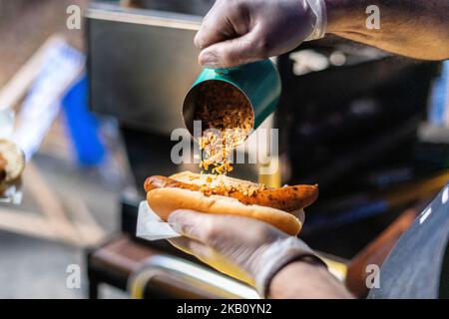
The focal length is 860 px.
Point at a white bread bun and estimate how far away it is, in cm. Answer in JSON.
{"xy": [217, 201], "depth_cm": 91.3}
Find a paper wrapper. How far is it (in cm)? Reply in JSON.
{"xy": [153, 225], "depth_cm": 96.3}
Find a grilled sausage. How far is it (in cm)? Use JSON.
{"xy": [244, 197], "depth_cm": 92.7}
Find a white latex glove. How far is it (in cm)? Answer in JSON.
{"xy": [238, 245], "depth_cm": 84.5}
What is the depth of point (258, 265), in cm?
83.1
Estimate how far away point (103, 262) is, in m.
1.384
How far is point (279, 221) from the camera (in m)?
0.891
